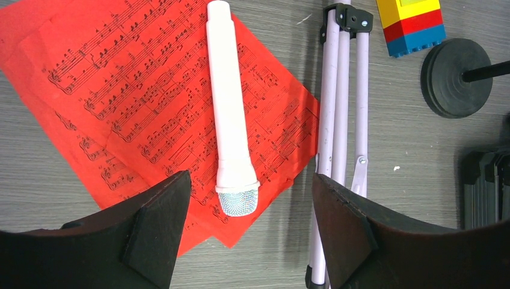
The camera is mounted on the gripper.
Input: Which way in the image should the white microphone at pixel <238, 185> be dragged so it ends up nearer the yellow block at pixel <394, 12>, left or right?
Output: right
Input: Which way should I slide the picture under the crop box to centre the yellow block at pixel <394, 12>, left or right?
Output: left
